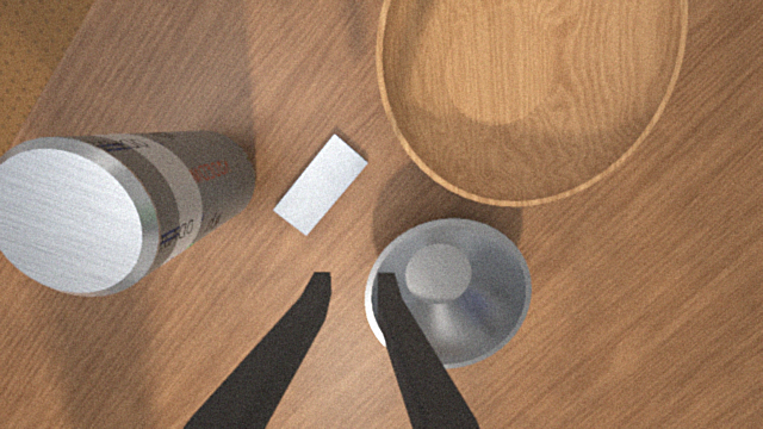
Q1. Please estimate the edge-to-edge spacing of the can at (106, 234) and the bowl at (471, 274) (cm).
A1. Around 9.7 cm

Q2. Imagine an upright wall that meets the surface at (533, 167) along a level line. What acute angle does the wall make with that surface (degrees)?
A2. Around 45 degrees

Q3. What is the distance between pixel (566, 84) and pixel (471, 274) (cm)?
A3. Around 15.1 cm

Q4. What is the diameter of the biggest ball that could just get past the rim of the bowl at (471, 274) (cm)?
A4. Around 10.7 cm

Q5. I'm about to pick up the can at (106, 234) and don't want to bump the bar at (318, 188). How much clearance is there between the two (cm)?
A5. Around 1.8 cm

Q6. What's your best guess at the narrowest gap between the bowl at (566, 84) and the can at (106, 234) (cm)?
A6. Around 10.0 cm

